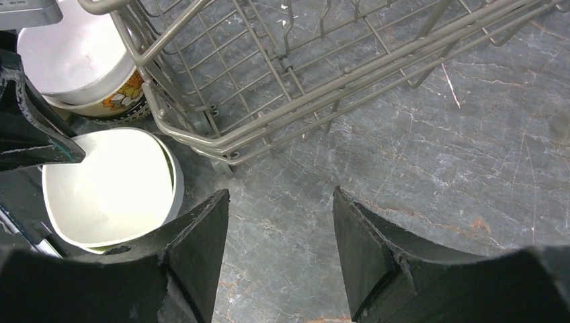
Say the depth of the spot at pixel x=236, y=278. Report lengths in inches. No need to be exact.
12in

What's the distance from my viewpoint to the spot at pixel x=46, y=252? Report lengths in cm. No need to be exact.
32cm

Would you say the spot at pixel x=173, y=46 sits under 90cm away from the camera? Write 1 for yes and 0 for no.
1

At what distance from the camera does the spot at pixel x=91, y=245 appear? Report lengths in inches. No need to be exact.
10in

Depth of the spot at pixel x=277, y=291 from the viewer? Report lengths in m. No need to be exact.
0.30m

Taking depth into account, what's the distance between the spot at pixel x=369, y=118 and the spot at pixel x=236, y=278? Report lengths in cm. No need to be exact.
23cm

